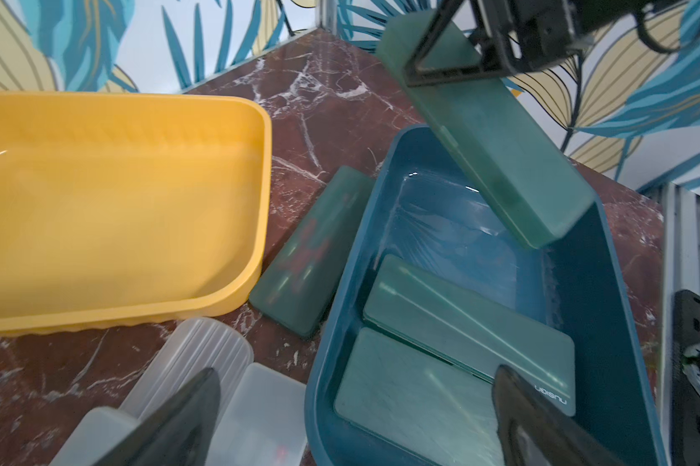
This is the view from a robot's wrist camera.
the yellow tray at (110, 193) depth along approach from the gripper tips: 24.7 centimeters
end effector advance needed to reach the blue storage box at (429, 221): 26.2 centimeters
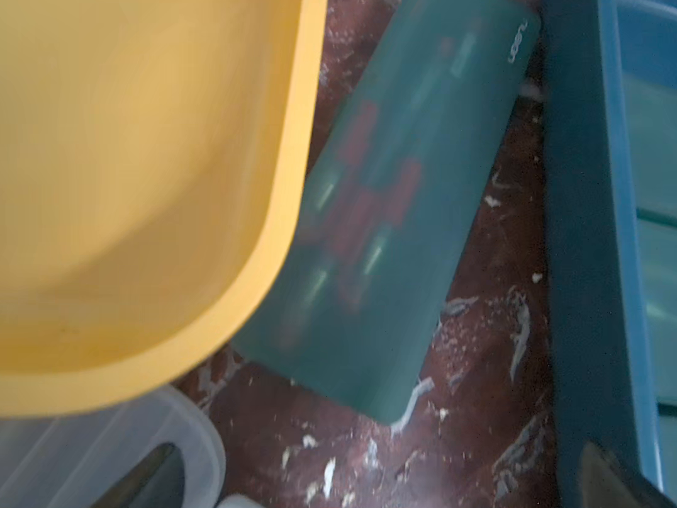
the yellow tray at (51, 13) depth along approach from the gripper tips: 13.7 centimeters
